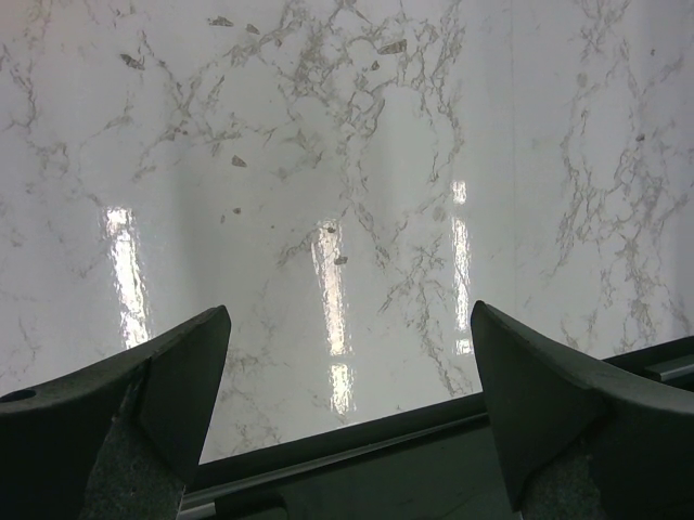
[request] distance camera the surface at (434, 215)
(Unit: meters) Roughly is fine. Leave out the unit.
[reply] 0.35
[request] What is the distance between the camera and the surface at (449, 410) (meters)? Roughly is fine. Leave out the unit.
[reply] 0.38
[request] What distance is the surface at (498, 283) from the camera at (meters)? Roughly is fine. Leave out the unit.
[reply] 0.39
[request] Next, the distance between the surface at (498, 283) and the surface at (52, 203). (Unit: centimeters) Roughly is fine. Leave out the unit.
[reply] 35
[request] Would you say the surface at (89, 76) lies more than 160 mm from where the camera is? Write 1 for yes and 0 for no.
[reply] 1
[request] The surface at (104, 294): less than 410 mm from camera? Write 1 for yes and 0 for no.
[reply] 1
